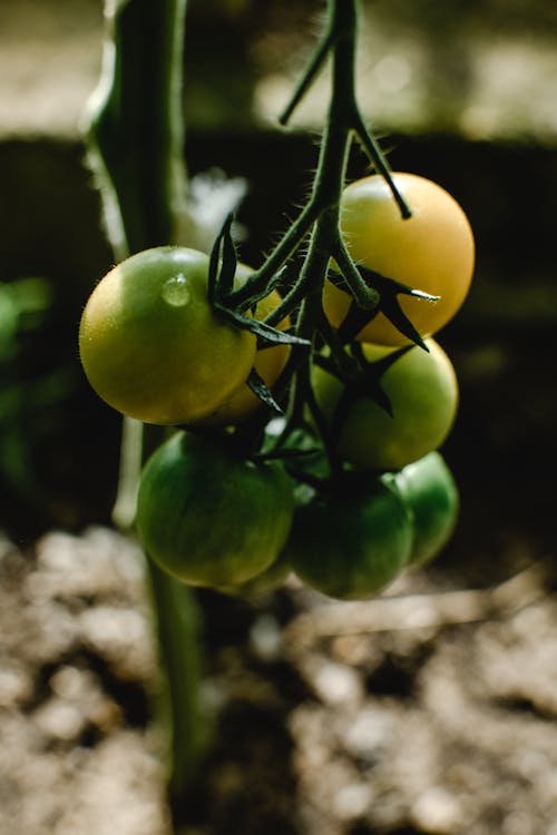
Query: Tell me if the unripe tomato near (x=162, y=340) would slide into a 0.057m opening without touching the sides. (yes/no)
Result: Yes.
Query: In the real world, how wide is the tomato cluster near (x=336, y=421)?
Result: 0.086m.
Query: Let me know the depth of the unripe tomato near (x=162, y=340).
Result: 0.222m.
